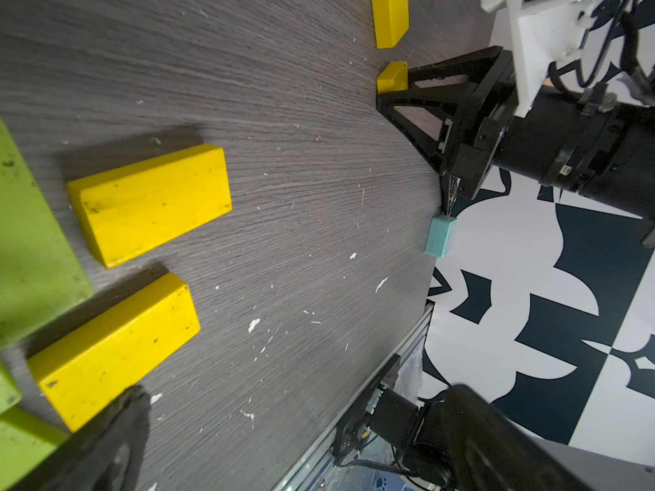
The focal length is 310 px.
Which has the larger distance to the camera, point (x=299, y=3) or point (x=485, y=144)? Point (x=485, y=144)
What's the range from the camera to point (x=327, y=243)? 267 mm
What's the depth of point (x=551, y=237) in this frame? 611 mm
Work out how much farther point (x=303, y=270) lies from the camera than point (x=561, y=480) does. 176 mm
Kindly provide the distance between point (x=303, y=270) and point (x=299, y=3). 166 mm
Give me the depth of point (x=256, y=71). 154 mm
